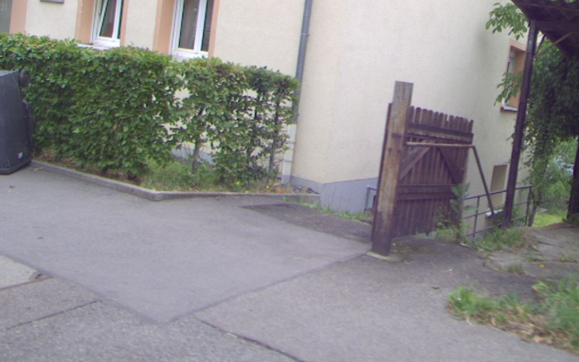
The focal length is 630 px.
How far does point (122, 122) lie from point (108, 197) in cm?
77

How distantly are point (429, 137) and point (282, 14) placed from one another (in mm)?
3831

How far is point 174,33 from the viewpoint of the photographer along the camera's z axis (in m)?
10.5

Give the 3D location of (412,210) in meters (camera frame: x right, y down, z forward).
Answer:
(1.12, 0.26, 5.64)

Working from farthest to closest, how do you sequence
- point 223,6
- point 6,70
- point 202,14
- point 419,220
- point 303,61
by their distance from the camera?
point 202,14 → point 223,6 → point 303,61 → point 6,70 → point 419,220

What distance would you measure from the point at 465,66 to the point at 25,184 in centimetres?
783

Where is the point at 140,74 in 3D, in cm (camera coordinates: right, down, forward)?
(-146, -103, 643)

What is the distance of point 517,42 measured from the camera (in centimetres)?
1340

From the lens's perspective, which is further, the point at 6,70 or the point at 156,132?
the point at 6,70

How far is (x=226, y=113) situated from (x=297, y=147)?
1842 millimetres

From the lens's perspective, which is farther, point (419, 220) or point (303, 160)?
point (303, 160)

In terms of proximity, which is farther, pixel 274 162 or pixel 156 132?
pixel 274 162

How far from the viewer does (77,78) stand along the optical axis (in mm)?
6907

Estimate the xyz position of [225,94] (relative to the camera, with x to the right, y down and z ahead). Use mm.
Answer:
(-712, -952, 7257)

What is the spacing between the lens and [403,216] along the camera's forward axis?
5.58m

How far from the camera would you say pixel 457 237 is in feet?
20.0

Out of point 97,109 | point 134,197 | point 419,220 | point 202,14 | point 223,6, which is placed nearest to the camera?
point 419,220

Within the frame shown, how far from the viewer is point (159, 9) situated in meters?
10.3

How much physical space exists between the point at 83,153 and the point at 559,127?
274 inches

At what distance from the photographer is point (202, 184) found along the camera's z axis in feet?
24.1

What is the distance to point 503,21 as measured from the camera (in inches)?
437

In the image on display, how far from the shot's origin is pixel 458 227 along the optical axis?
19.9 feet

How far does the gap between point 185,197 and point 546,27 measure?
174 inches
